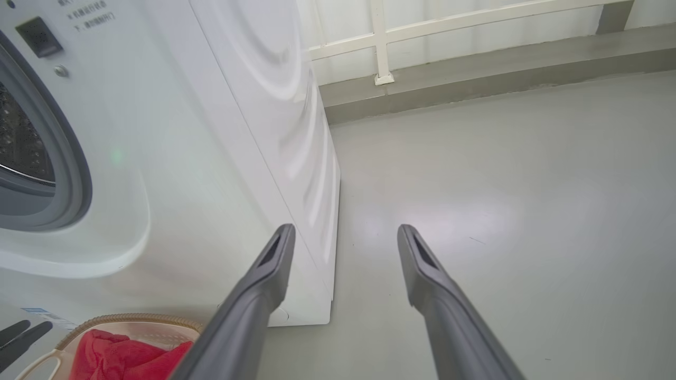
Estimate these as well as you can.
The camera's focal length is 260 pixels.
**i need the depth for the point at (242, 151)
No need to be exact. Say it as you would aloud.**
twenty-two centimetres

**Please report the distance between the lens and the point at (317, 154). No need to be exact. Say it as you would aloud.**
forty-seven centimetres

**The point at (410, 73): how much farther than the point at (156, 60)? No need to be exact. Say it as you would aloud.**
eighty-five centimetres

**between the point at (95, 257) and the point at (278, 176) which is further from camera**
the point at (95, 257)

**In three-dimensional space, how far apart are the point at (410, 73) and the point at (317, 154)? No need to be exact. Say it as you would aloud.**
seventy-three centimetres

**what is distance of the point at (148, 134) to the camera
No need to be exact. Say it as you would aloud.**
nineteen centimetres

**Taking depth into account, what's the distance between the point at (95, 257) and the point at (242, 151)? No need to be exact. Say it as you would aloud.**
twenty-nine centimetres

